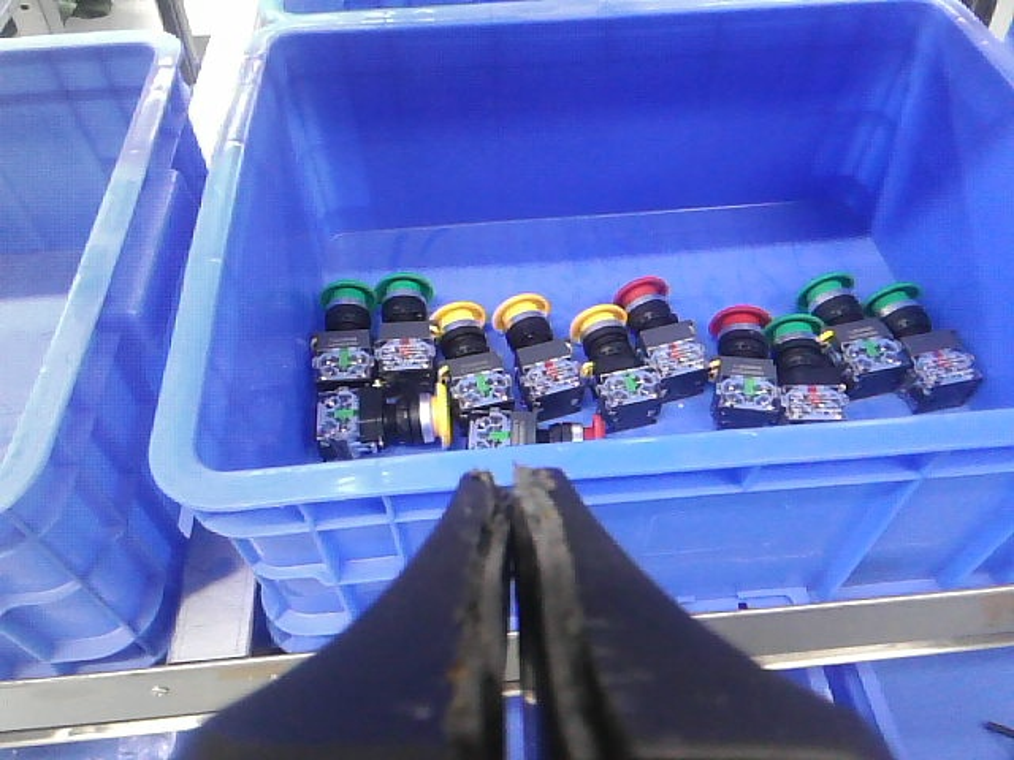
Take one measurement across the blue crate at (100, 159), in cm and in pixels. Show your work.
Actual span ≈ 34.3 cm
Edge pixels: (102, 35), (102, 665)
Apparent span = 665 - 35 = 630 px
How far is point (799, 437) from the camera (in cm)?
27.8
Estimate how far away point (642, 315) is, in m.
0.493
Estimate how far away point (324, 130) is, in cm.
50.9
